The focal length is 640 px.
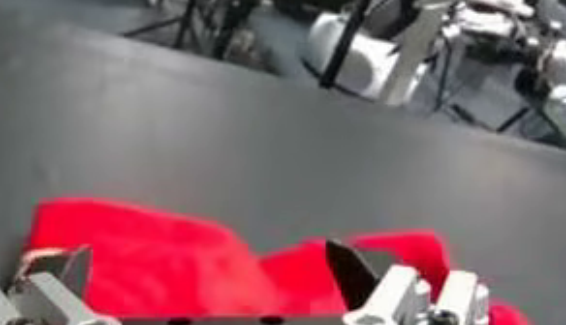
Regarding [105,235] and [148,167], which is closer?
[105,235]

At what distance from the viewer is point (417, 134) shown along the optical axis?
0.65 m

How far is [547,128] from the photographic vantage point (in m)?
2.40

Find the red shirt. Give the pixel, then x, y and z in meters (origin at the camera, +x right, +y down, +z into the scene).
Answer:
(167, 267), at (-0.054, 0.049, 0.298)

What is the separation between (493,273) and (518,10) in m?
1.38

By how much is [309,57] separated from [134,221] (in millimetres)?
2939

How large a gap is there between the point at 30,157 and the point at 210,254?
13.2cm

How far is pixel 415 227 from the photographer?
0.49m

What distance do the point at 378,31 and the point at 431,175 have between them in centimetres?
271.1

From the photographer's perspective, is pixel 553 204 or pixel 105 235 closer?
pixel 105 235

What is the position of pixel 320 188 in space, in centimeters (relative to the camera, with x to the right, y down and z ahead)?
(2.6, 1.8, 47.9)

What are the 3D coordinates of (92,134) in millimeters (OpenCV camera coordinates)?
(-127, -18, 411)

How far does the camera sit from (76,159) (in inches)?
15.02

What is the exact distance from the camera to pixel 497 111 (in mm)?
3613

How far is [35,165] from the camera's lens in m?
0.36

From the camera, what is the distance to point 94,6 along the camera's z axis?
2.79 m

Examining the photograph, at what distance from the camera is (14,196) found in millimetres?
329

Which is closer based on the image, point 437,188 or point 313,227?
point 313,227
